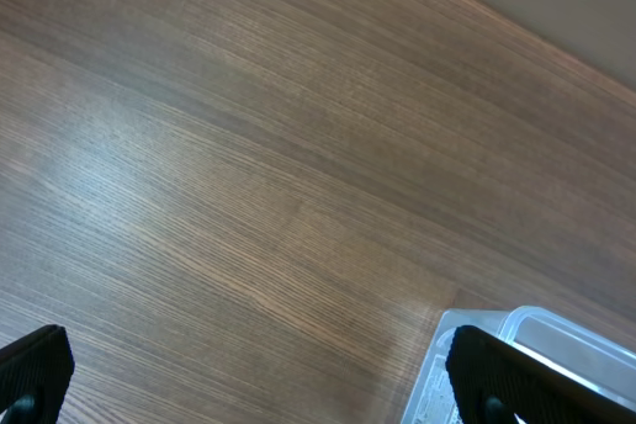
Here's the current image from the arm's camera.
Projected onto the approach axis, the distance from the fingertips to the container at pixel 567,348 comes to 20.0 centimetres.
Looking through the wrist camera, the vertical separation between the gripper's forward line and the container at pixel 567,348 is 20.8 centimetres down.
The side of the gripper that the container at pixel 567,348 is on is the right.
